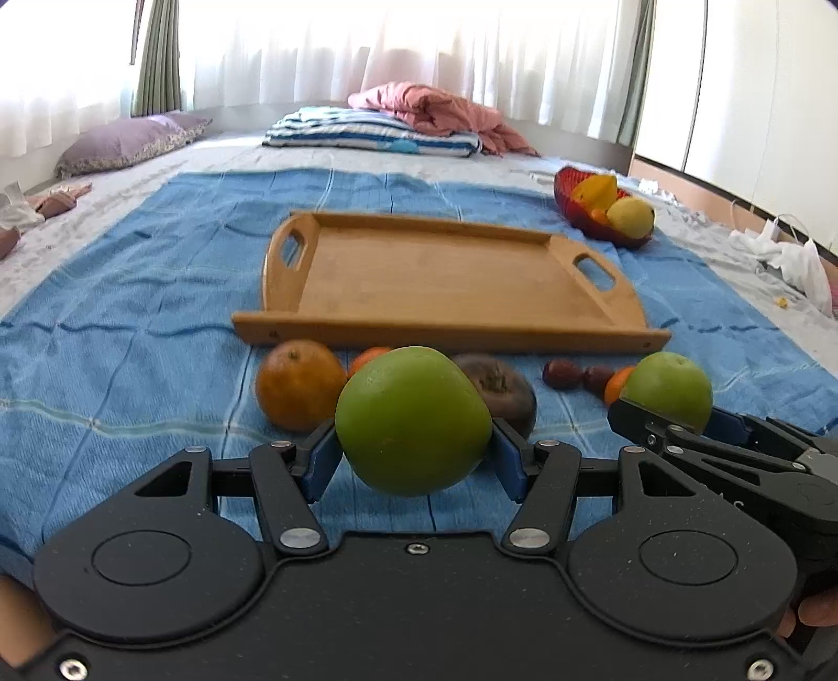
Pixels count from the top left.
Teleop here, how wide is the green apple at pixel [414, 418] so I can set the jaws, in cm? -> Maybe 5.1 cm.
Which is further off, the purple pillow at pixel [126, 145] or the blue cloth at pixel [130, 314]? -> The purple pillow is more distant.
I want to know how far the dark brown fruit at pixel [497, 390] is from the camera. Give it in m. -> Depth: 0.205 m.
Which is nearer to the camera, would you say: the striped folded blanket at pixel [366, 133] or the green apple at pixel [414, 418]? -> Should be the green apple.
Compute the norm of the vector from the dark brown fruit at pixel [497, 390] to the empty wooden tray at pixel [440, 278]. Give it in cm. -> The distance is about 20.0 cm.
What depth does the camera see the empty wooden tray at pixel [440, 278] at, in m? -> Somewhere near 0.386 m.
